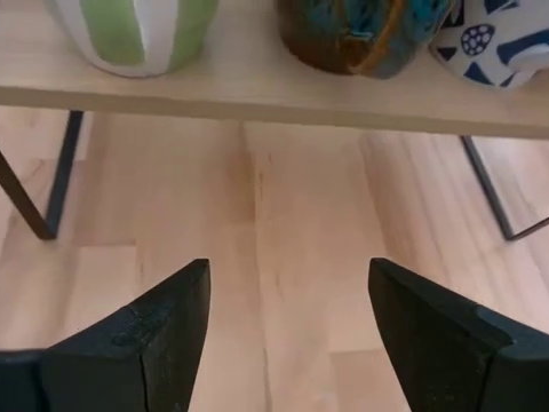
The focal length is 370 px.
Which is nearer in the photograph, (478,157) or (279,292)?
(279,292)

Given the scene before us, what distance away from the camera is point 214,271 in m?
0.28

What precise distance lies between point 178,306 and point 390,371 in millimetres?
243

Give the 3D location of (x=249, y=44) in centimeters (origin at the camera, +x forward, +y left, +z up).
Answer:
(19.3, 1.3, 8.4)

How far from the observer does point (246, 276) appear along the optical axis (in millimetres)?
283

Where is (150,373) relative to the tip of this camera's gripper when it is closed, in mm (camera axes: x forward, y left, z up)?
(-49, 27, -9)

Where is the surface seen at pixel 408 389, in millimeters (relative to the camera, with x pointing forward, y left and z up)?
(86, -31, -42)

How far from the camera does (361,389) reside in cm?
26.0

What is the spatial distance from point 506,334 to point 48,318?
0.26m

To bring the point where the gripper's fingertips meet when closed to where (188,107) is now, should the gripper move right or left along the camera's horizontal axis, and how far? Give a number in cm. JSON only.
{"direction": "left", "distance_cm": 4.6}

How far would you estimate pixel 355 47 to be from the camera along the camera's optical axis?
0.524ft

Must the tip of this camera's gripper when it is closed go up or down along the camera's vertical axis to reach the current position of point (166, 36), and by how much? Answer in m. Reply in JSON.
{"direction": "up", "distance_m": 0.086}

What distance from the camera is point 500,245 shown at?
1.149ft

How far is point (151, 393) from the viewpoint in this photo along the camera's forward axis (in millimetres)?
62

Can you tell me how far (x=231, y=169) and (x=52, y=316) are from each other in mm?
176

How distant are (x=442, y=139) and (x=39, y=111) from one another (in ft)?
1.31

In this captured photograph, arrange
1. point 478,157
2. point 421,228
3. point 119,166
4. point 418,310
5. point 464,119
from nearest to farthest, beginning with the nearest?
1. point 418,310
2. point 464,119
3. point 119,166
4. point 421,228
5. point 478,157

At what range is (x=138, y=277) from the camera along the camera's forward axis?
0.27 metres

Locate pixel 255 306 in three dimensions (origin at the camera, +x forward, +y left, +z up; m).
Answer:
(0.273, 0.014, -0.074)

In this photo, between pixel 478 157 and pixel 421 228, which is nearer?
pixel 421 228

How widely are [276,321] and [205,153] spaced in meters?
0.16

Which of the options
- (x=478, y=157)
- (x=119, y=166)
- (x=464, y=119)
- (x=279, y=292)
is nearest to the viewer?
(x=464, y=119)

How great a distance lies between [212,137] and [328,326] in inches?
7.57

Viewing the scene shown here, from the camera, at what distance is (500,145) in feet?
1.39

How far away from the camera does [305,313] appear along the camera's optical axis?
0.913 feet

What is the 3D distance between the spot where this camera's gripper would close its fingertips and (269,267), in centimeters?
18.3

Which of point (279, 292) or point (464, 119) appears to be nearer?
point (464, 119)
